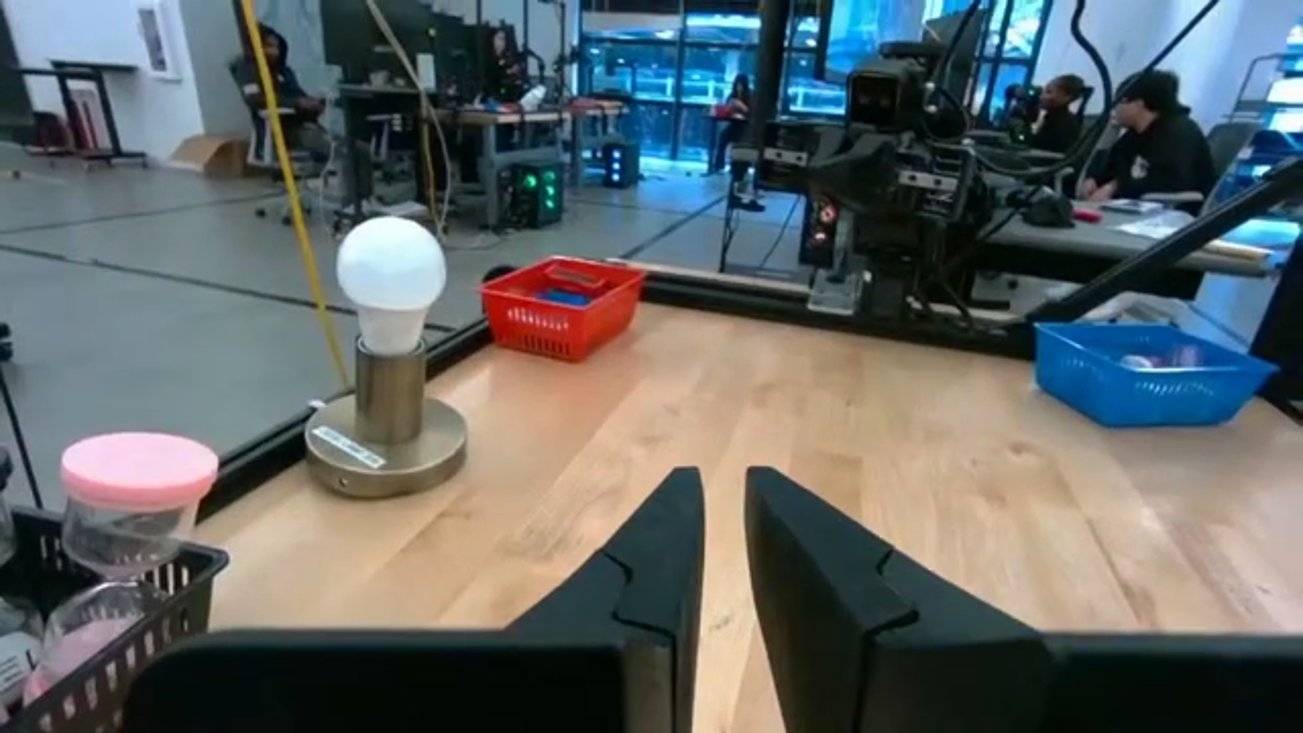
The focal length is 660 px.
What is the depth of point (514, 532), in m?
0.370
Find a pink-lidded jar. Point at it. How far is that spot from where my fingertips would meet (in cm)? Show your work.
Where the fingertips would meet: pixel (718, 489), depth ≈ 11.0 cm
Pink-lidded jar: pixel (137, 475), depth ≈ 21.8 cm
Ahead = object depth − fingertip depth = 21.8 − 11.0 = 10.8 cm
Right of the fingertips ≈ -18.4 cm
Down from the fingertips ≈ 1.5 cm
Straight-line distance = √(ahead² + right² + down²) = √(10.8² + (-18.4)² + 1.5²) = 21.4 cm
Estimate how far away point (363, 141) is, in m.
3.827
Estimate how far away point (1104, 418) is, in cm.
54.4
